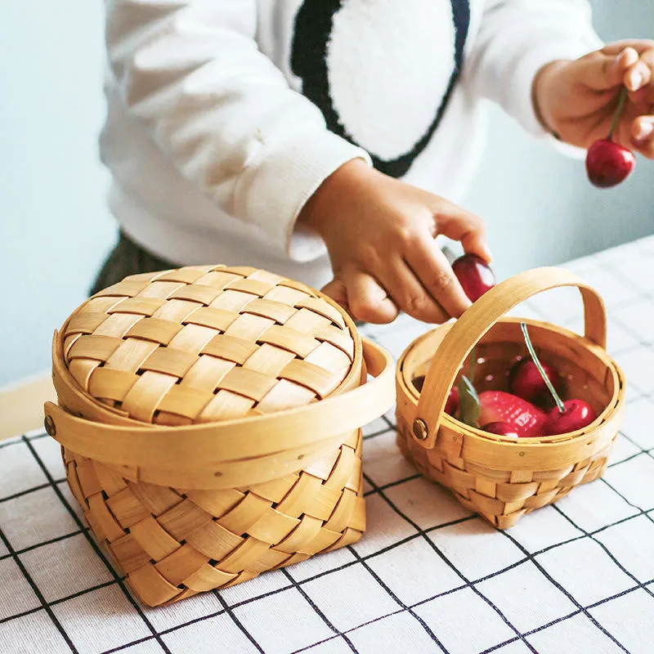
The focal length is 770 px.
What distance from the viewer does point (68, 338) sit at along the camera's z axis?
1.61 feet

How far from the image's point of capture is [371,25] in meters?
0.72

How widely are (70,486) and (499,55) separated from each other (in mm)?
591

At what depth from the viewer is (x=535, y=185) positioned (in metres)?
1.49

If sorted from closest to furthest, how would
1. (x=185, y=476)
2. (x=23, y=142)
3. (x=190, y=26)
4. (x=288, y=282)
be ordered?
(x=185, y=476)
(x=288, y=282)
(x=190, y=26)
(x=23, y=142)

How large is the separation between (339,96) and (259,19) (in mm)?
100

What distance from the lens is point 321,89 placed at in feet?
2.38

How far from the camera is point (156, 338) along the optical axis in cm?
46

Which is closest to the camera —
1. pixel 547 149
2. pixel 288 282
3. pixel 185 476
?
pixel 185 476

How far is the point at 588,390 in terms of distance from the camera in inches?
23.3

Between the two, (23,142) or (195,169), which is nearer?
(195,169)

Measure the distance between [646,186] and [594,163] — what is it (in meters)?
0.86

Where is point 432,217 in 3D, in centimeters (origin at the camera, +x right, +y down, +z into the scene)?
(8, -8, 59)

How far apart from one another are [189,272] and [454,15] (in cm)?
41

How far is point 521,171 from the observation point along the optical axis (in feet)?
4.81

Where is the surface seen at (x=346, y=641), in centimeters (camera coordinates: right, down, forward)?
(1, 19, 46)

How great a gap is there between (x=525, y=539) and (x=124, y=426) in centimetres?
29

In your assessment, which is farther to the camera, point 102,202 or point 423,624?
point 102,202

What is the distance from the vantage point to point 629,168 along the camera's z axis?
0.63 meters

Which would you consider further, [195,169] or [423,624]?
[195,169]

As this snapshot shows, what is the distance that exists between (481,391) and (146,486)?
0.29 metres

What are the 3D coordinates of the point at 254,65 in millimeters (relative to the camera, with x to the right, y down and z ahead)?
(-61, -220, 651)

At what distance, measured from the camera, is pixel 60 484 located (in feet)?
1.93
